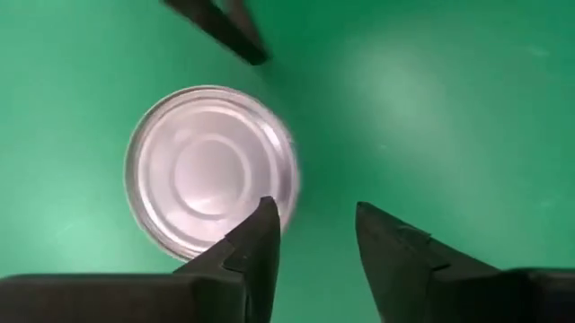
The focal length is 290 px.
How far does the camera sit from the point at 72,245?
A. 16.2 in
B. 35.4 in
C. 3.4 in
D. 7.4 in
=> D.
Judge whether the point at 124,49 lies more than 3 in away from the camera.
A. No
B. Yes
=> B.
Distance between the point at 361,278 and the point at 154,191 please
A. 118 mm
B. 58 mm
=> A.
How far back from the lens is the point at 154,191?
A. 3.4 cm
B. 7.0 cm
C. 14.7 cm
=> C.
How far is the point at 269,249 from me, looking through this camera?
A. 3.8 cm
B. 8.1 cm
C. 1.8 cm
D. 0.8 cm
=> B.
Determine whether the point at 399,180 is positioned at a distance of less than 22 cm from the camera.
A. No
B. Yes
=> B.
